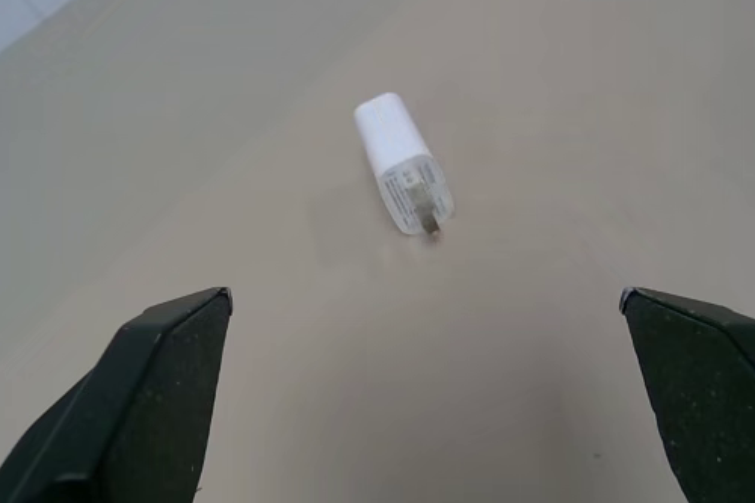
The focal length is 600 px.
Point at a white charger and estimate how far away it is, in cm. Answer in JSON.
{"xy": [412, 185], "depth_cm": 20.9}
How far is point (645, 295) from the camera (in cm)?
9.7
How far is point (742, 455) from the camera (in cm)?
7.1
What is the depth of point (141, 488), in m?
0.07
